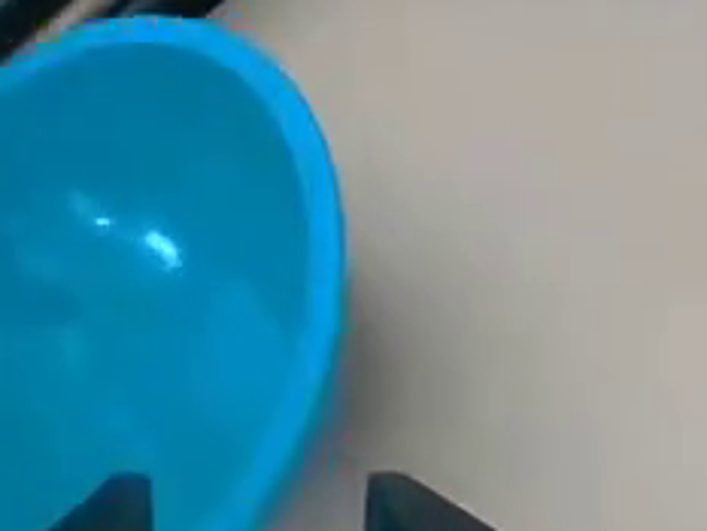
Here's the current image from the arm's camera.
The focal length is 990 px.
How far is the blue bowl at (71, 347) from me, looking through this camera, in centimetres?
26.5 centimetres.
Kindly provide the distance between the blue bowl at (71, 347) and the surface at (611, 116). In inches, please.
6.0 inches.
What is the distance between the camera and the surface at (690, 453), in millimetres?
227 millimetres.
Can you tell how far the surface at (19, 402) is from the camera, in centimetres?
25.9 centimetres.
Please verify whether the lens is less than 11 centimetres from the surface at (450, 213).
No.
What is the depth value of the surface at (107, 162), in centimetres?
25.1 centimetres.
